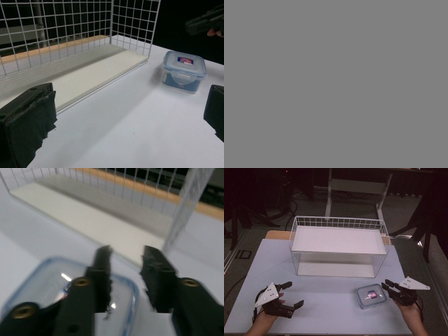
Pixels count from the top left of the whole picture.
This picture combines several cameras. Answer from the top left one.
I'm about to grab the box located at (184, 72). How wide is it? ~3.6 in.
